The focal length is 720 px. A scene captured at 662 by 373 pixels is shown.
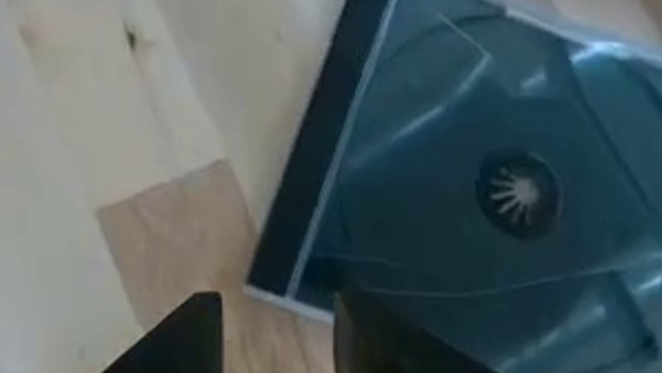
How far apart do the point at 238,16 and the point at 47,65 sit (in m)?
0.07

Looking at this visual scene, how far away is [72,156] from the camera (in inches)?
8.71

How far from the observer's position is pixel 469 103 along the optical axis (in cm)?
25.3

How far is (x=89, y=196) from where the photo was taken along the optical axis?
0.22 m

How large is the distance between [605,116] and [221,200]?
13.6cm

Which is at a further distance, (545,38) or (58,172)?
(545,38)

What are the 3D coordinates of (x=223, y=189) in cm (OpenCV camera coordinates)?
(-3.5, 0.1, 23.0)

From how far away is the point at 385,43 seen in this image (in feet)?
0.82

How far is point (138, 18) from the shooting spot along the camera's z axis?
0.24m

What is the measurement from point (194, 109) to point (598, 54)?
14.4 cm

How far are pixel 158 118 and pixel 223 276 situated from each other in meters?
0.06

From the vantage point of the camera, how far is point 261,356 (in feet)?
0.73

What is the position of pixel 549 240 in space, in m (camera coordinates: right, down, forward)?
(0.070, 0.018, 0.249)

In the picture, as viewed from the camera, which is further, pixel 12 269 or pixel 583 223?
pixel 583 223

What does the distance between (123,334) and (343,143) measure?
94 millimetres

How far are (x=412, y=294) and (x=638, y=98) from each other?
10.9cm

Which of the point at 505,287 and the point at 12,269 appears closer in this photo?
the point at 12,269

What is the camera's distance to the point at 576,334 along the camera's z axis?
244mm

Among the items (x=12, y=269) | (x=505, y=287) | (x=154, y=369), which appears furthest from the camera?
(x=505, y=287)

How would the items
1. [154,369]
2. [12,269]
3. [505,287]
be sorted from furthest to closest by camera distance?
[505,287]
[12,269]
[154,369]

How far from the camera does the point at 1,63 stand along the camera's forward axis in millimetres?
222

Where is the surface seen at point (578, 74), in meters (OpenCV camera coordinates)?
(0.084, -0.039, 0.266)

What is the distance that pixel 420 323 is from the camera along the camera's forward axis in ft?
0.77
